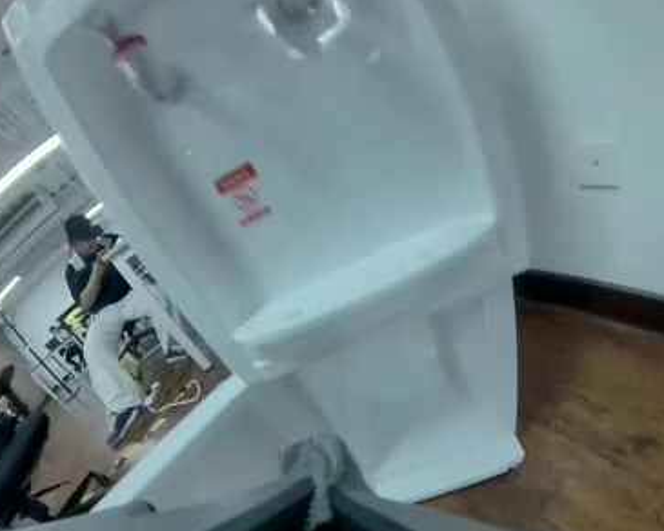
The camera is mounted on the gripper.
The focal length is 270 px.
Between the point at column 264, row 130 and the point at column 510, row 386, the object deeper in the scene is the point at column 510, row 386.
Between the point at column 302, row 300 and the point at column 357, row 302, the more distant from the lens is the point at column 302, row 300.
Of the point at column 82, row 239 and the point at column 311, row 100, the lower depth value goes to the point at column 311, row 100.
The depth of the point at column 350, row 142 is twenty centimetres.
